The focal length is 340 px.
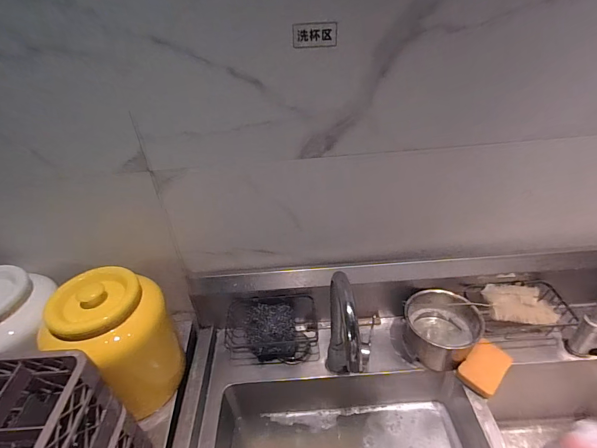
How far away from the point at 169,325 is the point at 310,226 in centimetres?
36.7

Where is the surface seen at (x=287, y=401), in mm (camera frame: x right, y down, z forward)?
(-28, 430, 828)

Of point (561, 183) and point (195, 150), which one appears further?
point (561, 183)

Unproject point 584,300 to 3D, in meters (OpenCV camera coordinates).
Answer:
(0.689, 0.185, 0.822)

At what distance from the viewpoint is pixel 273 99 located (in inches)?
23.35

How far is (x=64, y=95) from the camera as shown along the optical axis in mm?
577

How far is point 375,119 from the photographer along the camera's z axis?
634 millimetres

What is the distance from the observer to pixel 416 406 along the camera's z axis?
0.82m

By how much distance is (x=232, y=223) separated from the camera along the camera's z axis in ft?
2.43

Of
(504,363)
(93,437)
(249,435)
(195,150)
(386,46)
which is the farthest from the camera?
(249,435)

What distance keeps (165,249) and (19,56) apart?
1.361 feet

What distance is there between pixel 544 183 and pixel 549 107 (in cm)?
16.8

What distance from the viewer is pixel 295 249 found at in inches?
29.95

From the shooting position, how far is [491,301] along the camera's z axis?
30.42 inches

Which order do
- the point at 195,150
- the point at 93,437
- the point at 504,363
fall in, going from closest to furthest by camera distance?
the point at 93,437, the point at 195,150, the point at 504,363

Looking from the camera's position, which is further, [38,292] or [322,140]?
[38,292]

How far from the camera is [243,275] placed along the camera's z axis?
2.604 feet

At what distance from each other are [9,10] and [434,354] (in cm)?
95.2

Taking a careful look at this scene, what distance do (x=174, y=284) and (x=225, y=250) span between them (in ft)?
0.51

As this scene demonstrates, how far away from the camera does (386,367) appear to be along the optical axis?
0.77m

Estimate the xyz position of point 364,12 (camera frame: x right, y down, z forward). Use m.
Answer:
(0.104, -0.336, 0.543)

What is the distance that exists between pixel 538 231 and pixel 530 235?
0.061 ft

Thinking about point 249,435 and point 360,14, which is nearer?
point 360,14
